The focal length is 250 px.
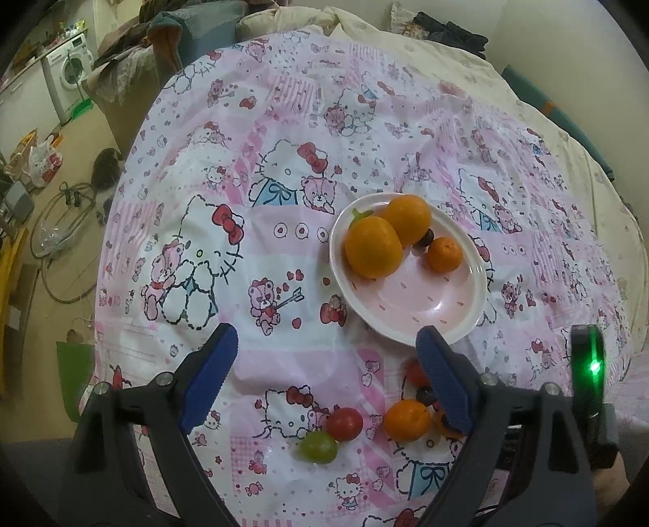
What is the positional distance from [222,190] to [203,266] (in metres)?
0.099

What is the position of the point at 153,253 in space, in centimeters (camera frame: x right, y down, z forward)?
(-17.8, -0.7, 21.4)

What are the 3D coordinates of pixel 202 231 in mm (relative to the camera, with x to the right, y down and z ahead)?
(-122, -29, 224)

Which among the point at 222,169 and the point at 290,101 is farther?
the point at 290,101

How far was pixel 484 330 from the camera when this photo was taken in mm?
250

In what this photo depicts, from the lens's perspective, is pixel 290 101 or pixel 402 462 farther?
pixel 290 101

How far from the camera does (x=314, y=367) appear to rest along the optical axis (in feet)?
0.678

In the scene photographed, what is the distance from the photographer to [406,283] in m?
0.273

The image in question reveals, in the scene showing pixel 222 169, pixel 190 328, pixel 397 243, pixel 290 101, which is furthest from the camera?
pixel 290 101

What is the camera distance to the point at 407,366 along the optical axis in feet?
0.727

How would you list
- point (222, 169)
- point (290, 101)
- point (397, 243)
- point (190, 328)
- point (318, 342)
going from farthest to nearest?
point (290, 101) > point (222, 169) > point (397, 243) > point (318, 342) > point (190, 328)

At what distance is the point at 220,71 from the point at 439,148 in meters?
0.418

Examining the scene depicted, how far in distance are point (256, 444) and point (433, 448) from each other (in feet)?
0.562

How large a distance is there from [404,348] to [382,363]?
2.7 cm

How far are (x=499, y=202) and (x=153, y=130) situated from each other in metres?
0.574

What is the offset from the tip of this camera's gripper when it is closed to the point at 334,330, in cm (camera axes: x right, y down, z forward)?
(0.8, 3.1, 9.7)

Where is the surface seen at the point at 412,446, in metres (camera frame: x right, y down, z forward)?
(0.084, 0.182, 0.183)

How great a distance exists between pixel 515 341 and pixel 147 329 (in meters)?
0.424

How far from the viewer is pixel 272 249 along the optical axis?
0.247 m

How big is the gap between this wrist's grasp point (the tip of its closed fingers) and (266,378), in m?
0.103

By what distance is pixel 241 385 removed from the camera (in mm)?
185

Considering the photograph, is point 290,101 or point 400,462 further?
point 290,101

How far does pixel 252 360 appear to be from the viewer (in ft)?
0.639

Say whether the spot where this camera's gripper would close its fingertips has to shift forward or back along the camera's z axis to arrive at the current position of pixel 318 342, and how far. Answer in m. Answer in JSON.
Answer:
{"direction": "forward", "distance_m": 0.089}

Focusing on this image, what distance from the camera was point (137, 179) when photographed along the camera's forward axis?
0.821ft

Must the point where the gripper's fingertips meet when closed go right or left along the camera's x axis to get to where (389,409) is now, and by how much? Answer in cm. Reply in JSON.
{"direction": "right", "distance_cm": 5.8}

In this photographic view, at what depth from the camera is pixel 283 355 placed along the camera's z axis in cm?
20.5
